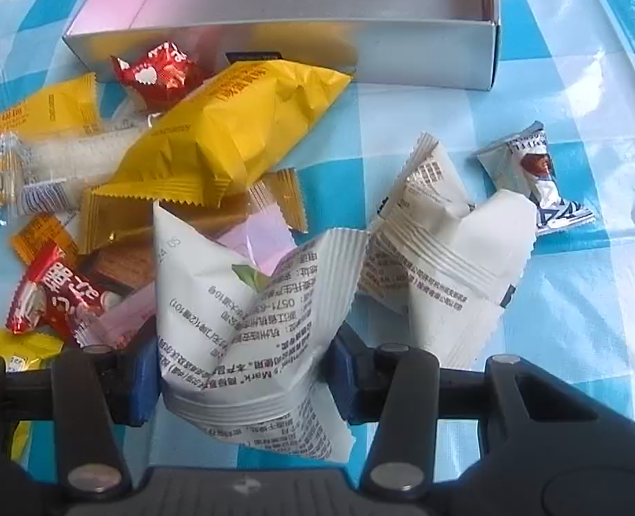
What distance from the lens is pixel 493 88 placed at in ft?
0.80

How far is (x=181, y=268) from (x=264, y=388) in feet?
0.12

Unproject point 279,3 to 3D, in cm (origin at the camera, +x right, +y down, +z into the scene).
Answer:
(-2.0, -16.0, 29.6)

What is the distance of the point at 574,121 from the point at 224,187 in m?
0.17

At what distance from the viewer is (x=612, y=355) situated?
0.18 metres

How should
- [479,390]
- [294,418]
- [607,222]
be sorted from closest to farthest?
[479,390], [294,418], [607,222]

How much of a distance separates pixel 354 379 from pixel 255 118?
0.13 metres

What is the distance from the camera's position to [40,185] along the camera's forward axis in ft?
0.75

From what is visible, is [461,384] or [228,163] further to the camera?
[228,163]

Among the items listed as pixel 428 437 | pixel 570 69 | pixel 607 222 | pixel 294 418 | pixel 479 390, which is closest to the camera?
pixel 428 437

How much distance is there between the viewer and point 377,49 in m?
0.23

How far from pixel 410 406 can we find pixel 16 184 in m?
0.24

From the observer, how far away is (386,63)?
9.49 inches

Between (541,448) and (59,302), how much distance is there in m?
0.21

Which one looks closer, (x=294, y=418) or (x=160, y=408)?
(x=294, y=418)

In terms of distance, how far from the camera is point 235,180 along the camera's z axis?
18.8cm

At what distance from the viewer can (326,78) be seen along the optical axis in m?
0.23

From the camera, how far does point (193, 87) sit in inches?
9.08

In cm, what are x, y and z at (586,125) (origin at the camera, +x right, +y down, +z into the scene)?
(13.7, -6.2, 22.6)

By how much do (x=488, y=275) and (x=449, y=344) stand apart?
2.7cm

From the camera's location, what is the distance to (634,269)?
19.6cm

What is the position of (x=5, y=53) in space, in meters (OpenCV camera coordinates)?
(-0.253, -0.166, 0.340)

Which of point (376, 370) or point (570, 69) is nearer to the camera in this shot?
point (376, 370)
